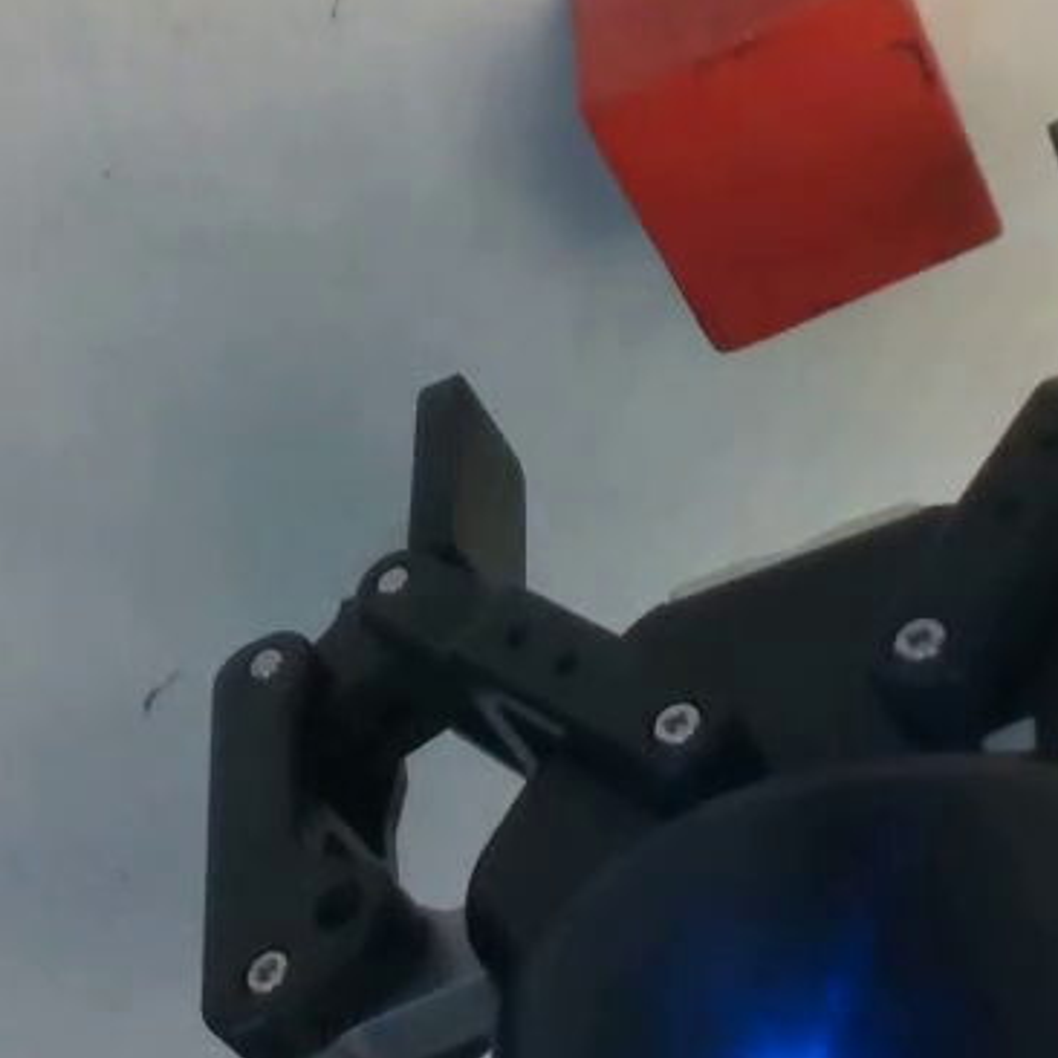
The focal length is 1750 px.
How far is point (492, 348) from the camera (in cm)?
34.0
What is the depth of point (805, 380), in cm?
34.7
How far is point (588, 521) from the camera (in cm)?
36.9
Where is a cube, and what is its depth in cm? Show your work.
Pixel: (784, 88)
Opposite edges: (613, 170), (926, 34)
Apparent span = √((926 - 613)² + (170 - 34)²) = 341 px
Actual span ≈ 4.7 cm
Depth = focal length × actual span / apparent span = 1750 × 4.7 / 341 = 24.1 cm
